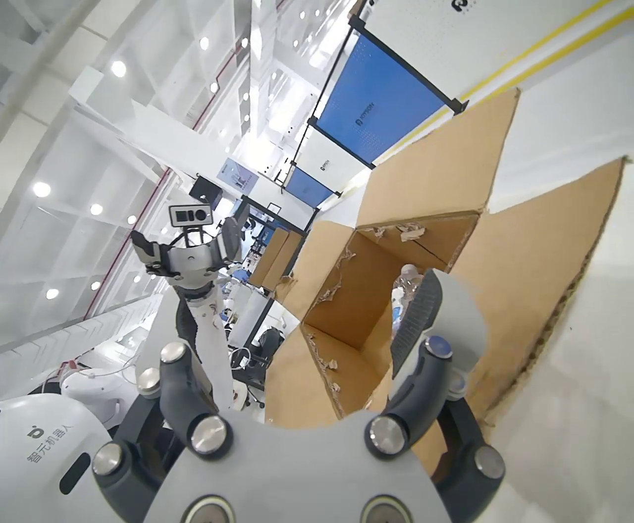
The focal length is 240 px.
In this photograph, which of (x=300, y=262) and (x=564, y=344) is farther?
(x=300, y=262)

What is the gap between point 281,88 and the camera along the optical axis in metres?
5.322

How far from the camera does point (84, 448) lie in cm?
35.1

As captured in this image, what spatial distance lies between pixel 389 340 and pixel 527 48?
215.6 centimetres

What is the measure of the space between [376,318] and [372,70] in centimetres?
242.4

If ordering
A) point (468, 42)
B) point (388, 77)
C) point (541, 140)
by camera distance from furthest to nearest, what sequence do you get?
point (388, 77), point (468, 42), point (541, 140)

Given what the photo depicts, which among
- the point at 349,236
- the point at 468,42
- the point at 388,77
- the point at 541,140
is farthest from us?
the point at 388,77

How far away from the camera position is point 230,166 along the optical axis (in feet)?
13.371

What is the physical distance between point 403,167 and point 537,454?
364 millimetres

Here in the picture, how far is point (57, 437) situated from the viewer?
32.5 centimetres

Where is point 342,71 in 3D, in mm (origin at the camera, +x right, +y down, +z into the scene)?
(295, -1878, 2178)

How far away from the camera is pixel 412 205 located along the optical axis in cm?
29.9

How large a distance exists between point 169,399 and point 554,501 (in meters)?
0.318

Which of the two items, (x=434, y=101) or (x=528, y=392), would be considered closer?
(x=528, y=392)

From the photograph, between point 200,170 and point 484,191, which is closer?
point 484,191

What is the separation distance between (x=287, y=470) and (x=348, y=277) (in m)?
0.477

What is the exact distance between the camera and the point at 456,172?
0.237 meters

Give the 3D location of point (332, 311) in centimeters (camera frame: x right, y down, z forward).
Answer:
(4.6, 10.0, 53.0)

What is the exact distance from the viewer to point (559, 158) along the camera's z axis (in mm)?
955

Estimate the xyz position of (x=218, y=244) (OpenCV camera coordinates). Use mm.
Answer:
(-135, -31, 351)

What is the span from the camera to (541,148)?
1066 mm

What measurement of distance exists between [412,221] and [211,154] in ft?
14.888

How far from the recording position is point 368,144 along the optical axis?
2929 mm
